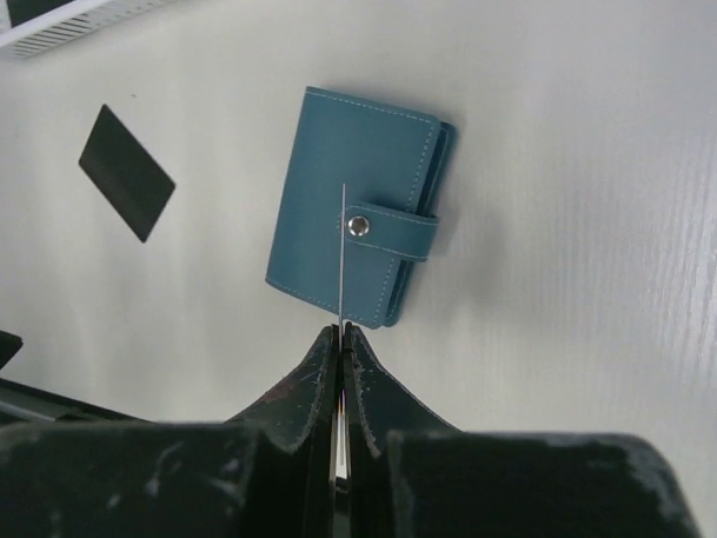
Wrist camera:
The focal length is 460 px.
Query: the camera and the point at (x=650, y=319) less than 40 centimeters apart? (Y/N)
Result: Y
Query: What is the direct line distance between the point at (x=664, y=493) and the point at (x=511, y=410) in centimetres? Answer in a sentence.
Result: As the crow flies, the point at (x=664, y=493) to the point at (x=511, y=410) is 20.5 centimeters.
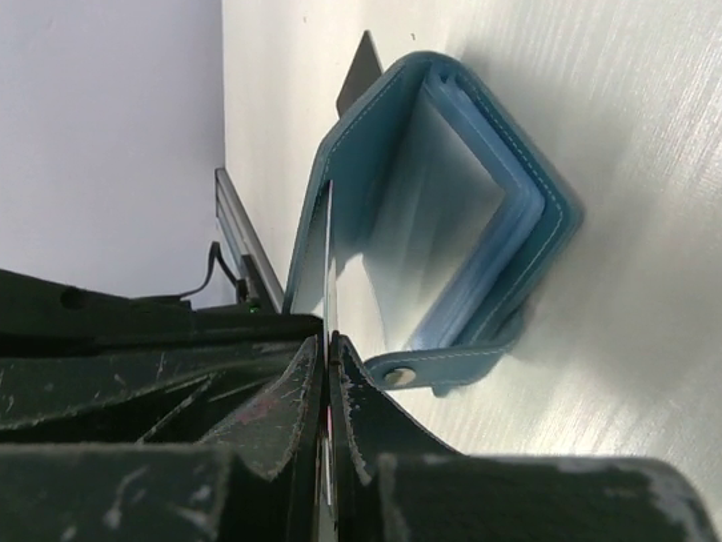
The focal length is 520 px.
Query: the camera and the point at (x=522, y=310) less than 22 centimeters apart? (Y/N)
Result: Y
Query: What is the direct line distance between the point at (x=28, y=60) and the point at (x=389, y=111) in centimetres? Answer in a sentence.
Result: As the crow flies, the point at (x=28, y=60) to the point at (x=389, y=111) is 59.1 centimeters.
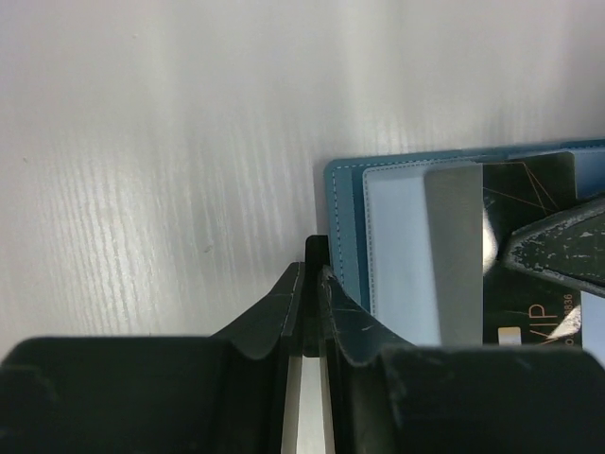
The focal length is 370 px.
Query: the camera and the point at (x=367, y=119) less than 5.7 centimeters apart? (Y/N)
Result: N
Query: What is the direct line distance between the point at (x=367, y=119) and the point at (x=334, y=306) in centimetres? Answer in a sentence.
Result: As the crow flies, the point at (x=367, y=119) to the point at (x=334, y=306) is 7.8 centimeters.
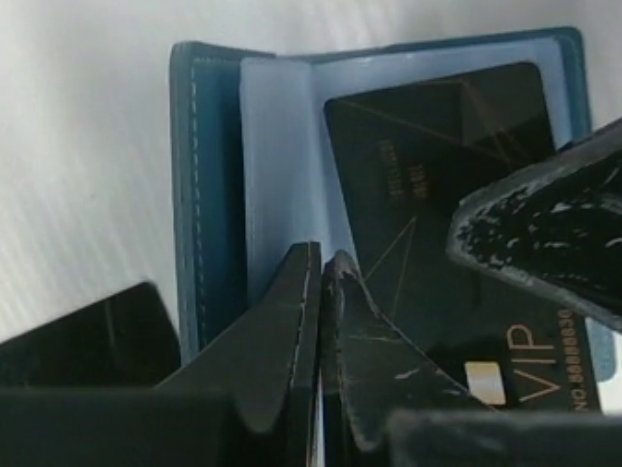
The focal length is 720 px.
Query: the camera and the point at (x=412, y=37) less than 30 centimeters apart? (Y/N)
Result: Y
Query: What is the direct line distance between the point at (x=458, y=89) and the point at (x=501, y=351) in centimetres? Answer in a sentence.
Result: As the crow flies, the point at (x=458, y=89) to the point at (x=501, y=351) is 6.0 centimeters.
